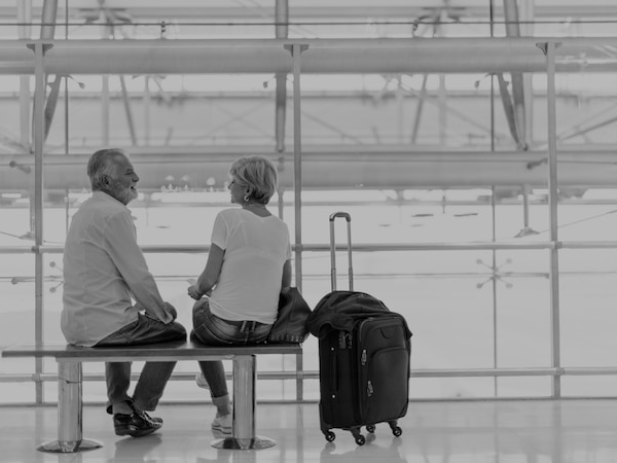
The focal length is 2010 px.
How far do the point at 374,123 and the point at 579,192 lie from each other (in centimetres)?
139

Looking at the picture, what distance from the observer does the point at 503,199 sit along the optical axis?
1234cm

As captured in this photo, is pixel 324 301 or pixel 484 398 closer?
pixel 324 301

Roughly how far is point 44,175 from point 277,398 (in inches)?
76.1

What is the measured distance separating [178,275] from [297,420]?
89.7 inches

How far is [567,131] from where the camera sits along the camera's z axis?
12.4 metres

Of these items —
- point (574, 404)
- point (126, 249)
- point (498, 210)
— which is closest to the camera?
point (126, 249)

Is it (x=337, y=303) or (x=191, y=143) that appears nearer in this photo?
(x=337, y=303)

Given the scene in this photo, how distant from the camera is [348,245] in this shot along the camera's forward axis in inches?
396

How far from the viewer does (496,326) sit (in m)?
12.7

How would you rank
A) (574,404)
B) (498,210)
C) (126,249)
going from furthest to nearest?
(498,210), (574,404), (126,249)

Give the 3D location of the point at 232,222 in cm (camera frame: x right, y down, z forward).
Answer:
(-30, -3, 800)

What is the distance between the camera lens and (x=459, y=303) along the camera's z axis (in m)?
12.5

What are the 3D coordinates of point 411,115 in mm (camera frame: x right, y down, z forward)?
(655, -733, 12710)

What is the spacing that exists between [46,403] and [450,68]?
3227 millimetres

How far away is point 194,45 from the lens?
1121 centimetres

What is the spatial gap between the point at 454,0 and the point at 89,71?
113 inches

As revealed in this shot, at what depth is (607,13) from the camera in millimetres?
13090

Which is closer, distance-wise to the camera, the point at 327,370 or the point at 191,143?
the point at 327,370

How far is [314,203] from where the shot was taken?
38.0ft

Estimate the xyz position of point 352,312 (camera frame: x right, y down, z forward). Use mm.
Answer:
(176, 325, 8070)

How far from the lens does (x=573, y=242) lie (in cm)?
1082

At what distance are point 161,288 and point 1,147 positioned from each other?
50.5 inches
